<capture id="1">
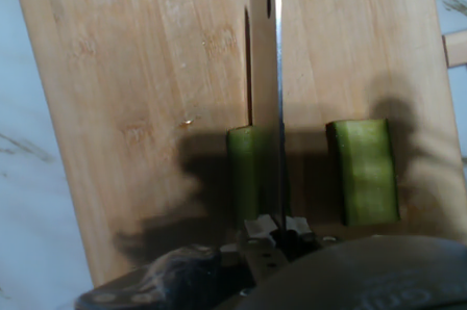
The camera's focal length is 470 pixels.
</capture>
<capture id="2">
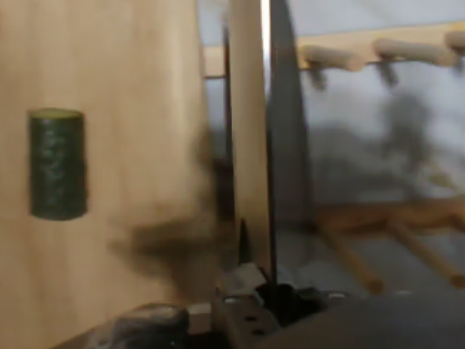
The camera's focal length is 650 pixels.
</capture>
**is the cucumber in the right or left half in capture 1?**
right

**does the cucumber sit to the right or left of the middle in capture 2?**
left

